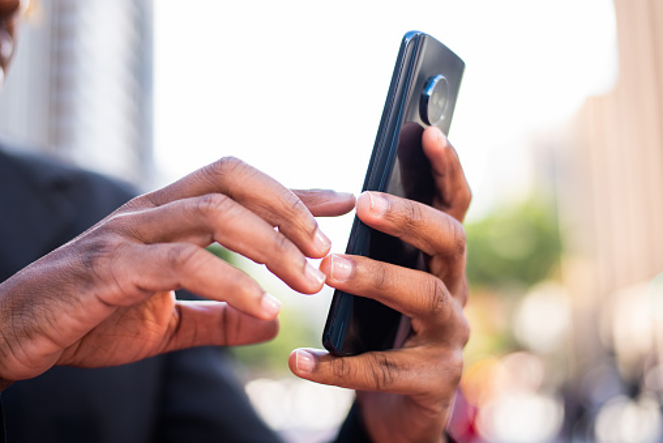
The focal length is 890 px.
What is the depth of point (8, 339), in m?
0.359
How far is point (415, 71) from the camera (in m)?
0.412
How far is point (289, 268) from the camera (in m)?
0.346
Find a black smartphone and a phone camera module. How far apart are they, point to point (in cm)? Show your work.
Black smartphone: pixel (398, 178), depth ≈ 41.7 cm
Phone camera module: pixel (433, 99), depth ≈ 43.0 cm
Difference in the image plane ≈ 4.2 cm
Depth difference = 43.0 − 41.7 = 1.3 cm
Total distance = √(difference in the image plane² + depth difference²) = √(4.2² + 1.3²) = 4.4 cm
